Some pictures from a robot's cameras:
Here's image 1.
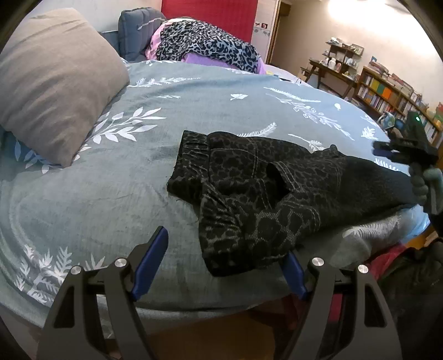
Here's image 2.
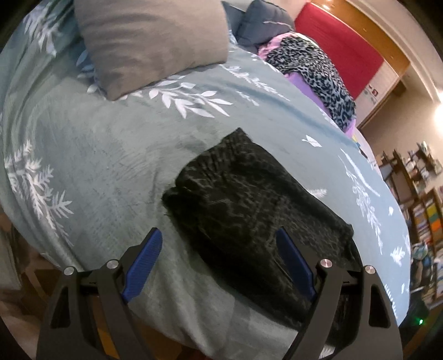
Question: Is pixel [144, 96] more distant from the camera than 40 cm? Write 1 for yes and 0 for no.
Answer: 0

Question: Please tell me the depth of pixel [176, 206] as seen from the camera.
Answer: 15.3 cm.

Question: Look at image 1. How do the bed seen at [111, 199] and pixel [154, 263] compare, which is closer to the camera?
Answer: Pixel [154, 263].

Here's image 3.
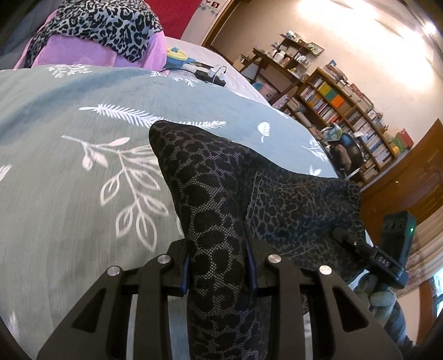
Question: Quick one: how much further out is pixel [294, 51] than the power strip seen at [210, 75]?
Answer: 109.5 cm.

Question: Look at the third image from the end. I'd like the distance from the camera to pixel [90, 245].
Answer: 11.6 cm.

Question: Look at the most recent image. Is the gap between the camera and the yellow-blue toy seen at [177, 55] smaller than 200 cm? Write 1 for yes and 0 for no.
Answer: 1

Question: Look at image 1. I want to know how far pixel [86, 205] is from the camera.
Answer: 13.6 cm.

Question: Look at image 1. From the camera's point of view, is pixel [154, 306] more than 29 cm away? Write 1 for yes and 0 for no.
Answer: 0

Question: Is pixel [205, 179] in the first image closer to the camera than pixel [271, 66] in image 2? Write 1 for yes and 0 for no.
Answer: 1

